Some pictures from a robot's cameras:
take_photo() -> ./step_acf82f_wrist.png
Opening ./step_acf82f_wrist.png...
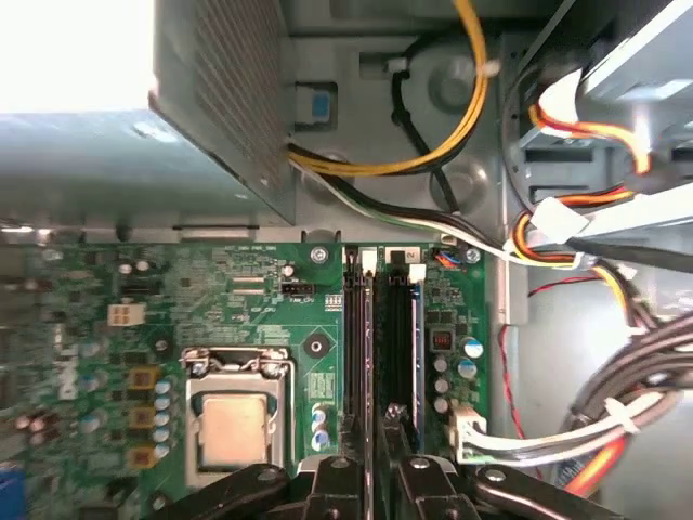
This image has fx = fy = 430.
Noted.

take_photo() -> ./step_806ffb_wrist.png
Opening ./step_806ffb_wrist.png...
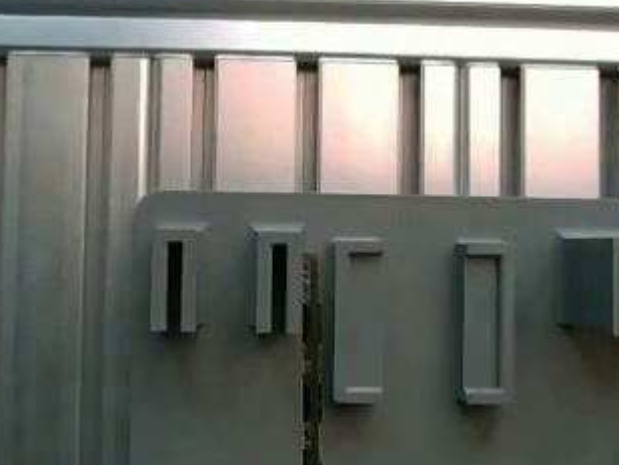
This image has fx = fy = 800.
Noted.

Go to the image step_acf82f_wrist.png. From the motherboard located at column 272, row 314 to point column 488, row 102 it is 15.0 centimetres.
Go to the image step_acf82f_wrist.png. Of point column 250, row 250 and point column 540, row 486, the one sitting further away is point column 250, row 250.
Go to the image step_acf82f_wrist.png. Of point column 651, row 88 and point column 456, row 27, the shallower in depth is point column 651, row 88.
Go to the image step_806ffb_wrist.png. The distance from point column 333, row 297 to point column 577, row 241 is 9.1 centimetres.
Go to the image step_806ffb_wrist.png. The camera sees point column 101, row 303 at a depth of 29.6 centimetres.
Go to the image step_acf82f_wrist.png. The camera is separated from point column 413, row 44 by 21.6 centimetres.
